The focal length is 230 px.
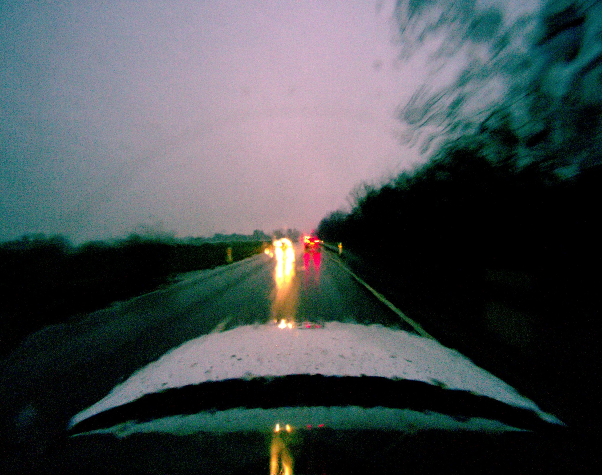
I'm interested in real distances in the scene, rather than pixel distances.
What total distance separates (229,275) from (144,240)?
5.71 metres

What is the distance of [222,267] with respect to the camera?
1325 cm

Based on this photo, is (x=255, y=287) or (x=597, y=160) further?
(x=597, y=160)

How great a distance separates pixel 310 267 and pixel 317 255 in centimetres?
152

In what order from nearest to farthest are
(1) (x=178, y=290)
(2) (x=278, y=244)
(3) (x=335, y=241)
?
1. (1) (x=178, y=290)
2. (3) (x=335, y=241)
3. (2) (x=278, y=244)

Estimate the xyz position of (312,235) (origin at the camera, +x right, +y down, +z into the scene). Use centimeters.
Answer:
(131, -19, 2461)

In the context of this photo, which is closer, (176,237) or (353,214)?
(176,237)

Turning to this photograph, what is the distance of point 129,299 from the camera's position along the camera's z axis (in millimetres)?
6780

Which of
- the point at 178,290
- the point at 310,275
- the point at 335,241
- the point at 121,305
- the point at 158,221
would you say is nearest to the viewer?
the point at 121,305

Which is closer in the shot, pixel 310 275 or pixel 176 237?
pixel 310 275

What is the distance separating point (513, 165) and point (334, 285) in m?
7.35

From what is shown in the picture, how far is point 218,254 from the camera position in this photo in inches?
1457

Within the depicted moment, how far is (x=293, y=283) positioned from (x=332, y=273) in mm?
2343

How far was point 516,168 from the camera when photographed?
7.48 meters

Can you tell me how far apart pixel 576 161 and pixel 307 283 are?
45.7 feet

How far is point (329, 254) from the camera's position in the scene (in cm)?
2031

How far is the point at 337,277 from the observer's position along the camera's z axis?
872 centimetres

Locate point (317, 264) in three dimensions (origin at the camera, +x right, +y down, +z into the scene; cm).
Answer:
(186, 289, 2429)

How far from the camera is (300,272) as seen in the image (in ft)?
31.7

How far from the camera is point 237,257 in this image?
66.1 feet

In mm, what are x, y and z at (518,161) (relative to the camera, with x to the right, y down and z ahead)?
(7850, -2706, 8050)

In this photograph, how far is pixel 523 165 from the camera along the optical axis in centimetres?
771

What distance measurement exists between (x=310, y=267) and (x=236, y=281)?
53.8ft
